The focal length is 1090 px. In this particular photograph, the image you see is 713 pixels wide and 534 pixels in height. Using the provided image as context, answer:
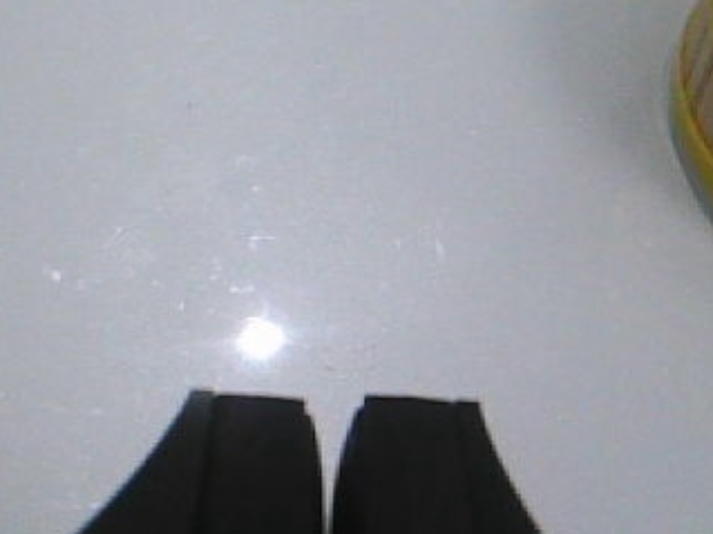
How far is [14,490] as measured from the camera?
1.149 ft

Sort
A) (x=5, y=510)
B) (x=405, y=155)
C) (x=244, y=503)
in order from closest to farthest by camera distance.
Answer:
(x=244, y=503) → (x=5, y=510) → (x=405, y=155)

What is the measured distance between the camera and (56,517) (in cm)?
34.5

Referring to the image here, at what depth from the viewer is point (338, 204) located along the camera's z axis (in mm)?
423

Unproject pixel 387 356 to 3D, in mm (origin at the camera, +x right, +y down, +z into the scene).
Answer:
(11, 31, 384)

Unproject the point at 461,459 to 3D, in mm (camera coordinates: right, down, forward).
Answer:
(11, 20, 113)

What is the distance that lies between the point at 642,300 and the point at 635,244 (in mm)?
25

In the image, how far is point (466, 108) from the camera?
45.6 cm

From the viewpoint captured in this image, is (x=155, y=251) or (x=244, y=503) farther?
(x=155, y=251)

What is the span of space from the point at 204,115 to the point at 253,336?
11.0 centimetres

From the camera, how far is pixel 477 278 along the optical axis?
0.406m

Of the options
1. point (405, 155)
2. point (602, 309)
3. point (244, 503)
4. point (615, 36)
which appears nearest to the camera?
point (244, 503)

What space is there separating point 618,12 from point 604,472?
0.228 metres

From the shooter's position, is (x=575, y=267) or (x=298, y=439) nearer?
(x=298, y=439)

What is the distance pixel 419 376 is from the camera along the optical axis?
1.247 ft

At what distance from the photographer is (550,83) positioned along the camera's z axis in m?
0.467

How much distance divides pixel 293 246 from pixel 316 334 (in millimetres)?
40

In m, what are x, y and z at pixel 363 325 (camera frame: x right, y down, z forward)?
(0.002, 0.021, 0.392)

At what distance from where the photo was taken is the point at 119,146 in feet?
1.430

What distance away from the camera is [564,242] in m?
0.417

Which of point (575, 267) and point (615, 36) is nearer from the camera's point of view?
point (575, 267)

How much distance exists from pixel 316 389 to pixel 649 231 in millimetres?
145

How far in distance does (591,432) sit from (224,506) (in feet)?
0.940
